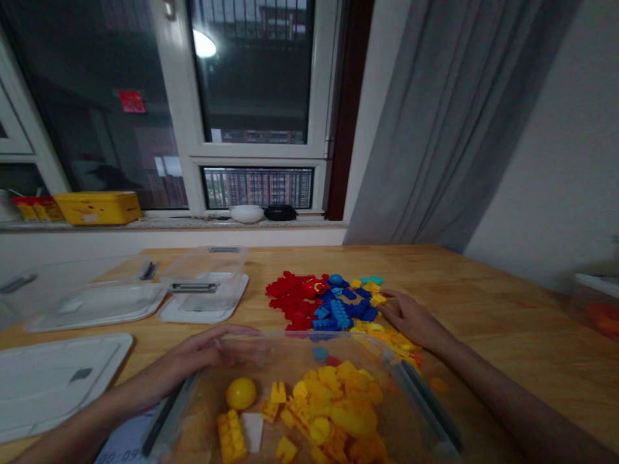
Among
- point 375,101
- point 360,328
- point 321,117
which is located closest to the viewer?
point 360,328

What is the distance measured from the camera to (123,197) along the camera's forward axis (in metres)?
0.716

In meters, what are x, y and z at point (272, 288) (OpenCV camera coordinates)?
(-0.098, 0.201, 0.538)

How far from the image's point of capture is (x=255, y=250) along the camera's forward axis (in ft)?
2.805

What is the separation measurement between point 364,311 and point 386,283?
229 millimetres

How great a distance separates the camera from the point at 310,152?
0.893m

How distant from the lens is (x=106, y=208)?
674 mm

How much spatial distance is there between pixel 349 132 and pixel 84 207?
1022mm

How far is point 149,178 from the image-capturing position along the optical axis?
9.175 feet

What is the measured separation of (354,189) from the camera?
2.823 feet

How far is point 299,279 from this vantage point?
595 millimetres

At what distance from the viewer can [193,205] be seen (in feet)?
2.897

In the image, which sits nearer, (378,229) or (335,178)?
(335,178)

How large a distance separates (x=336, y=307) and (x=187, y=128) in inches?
38.10

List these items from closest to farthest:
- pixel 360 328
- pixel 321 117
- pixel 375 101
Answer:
pixel 360 328 → pixel 375 101 → pixel 321 117

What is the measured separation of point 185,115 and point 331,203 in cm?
71.2

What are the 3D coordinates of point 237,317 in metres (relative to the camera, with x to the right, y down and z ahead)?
(-0.159, 0.254, 0.441)

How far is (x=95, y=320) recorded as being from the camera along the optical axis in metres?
0.388

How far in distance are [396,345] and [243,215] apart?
70.0 cm

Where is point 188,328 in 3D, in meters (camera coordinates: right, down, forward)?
(-0.243, 0.259, 0.389)

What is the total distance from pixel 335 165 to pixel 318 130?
219 millimetres

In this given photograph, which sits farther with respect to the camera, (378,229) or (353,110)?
(378,229)

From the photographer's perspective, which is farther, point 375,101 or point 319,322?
point 375,101
